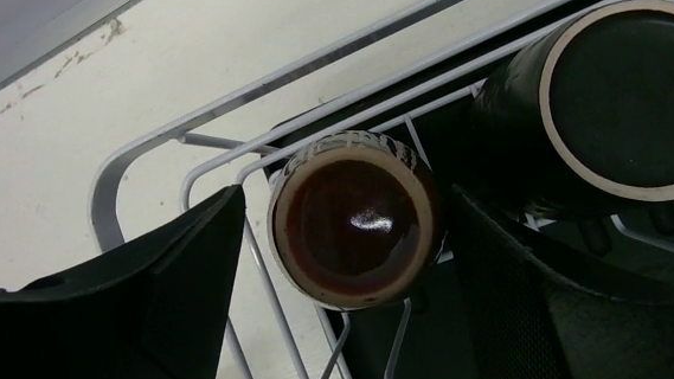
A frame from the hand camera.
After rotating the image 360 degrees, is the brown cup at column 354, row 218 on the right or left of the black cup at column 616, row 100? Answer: left
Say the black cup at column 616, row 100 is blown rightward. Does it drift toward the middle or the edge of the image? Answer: the edge
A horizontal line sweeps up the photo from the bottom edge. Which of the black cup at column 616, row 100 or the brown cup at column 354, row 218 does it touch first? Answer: the brown cup
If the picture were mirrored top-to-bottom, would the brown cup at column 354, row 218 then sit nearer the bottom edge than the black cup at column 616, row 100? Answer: no
